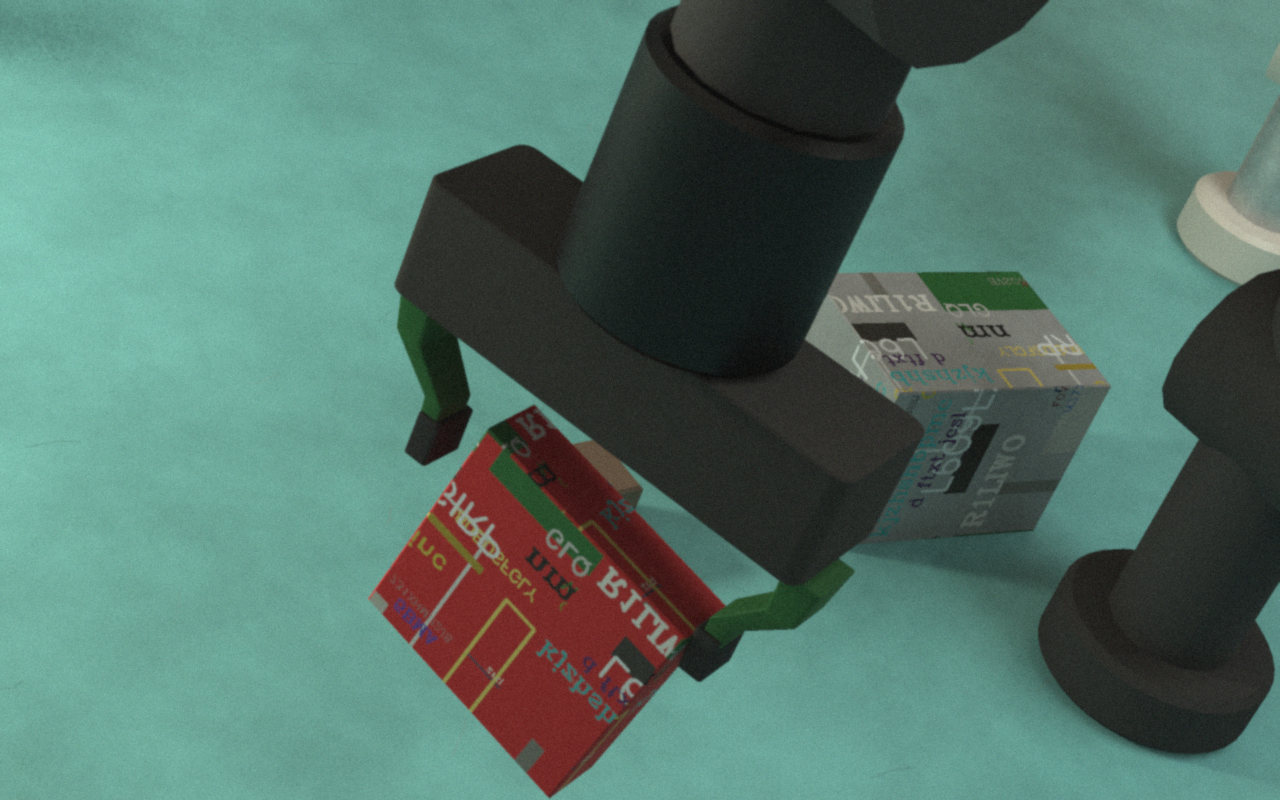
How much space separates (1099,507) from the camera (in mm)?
1219

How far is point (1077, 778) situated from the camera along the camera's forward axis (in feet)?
3.438

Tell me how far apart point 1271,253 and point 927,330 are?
1.328 feet

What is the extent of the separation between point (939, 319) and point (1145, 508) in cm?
18.6

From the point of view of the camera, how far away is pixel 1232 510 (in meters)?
1.025

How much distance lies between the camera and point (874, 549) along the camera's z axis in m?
1.133

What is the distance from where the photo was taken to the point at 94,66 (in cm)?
125.4

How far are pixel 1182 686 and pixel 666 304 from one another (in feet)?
1.708

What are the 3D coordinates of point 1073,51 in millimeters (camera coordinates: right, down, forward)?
(303, -243, 1646)

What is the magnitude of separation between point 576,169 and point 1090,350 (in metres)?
0.309

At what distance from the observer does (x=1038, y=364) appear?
3.682 ft

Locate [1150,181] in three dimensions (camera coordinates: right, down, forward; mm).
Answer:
(331, -141, 1526)

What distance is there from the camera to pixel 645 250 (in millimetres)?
624

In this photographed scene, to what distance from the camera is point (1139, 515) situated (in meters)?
1.224

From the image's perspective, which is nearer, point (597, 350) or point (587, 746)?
point (597, 350)

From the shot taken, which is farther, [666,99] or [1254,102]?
[1254,102]

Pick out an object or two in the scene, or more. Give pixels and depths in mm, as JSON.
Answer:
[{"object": "box", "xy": [543, 599], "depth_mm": 716}]

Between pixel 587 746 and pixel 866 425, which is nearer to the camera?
pixel 866 425
